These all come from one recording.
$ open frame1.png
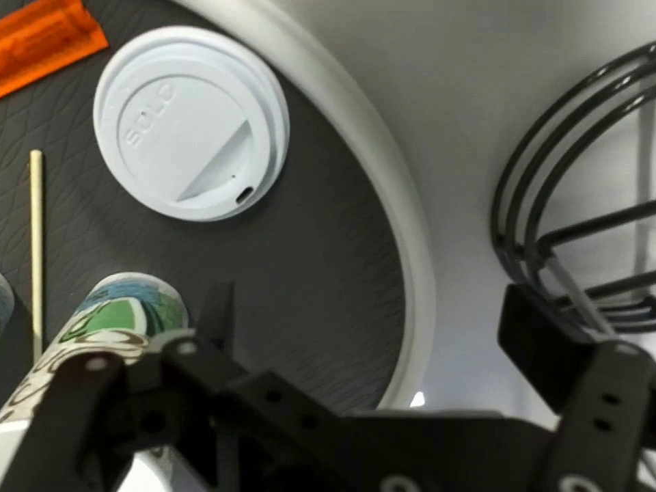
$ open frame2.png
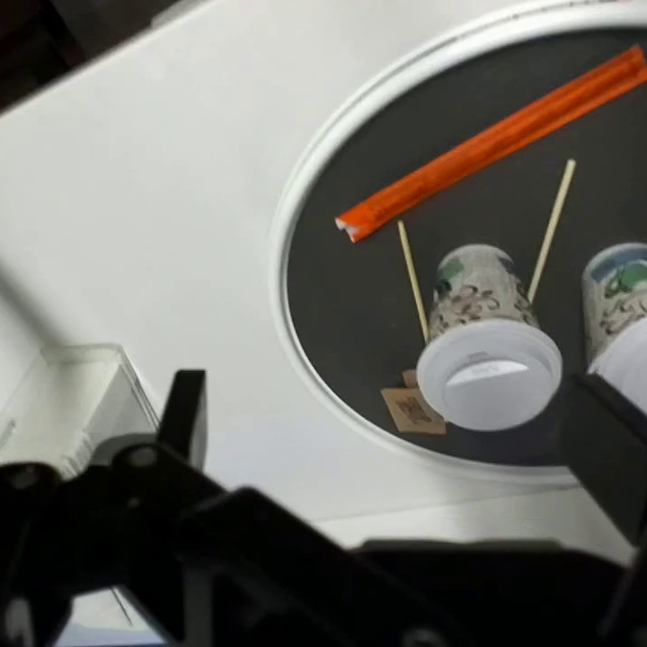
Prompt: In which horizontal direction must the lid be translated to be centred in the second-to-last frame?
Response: Right.

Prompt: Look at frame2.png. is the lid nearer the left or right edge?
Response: Right.

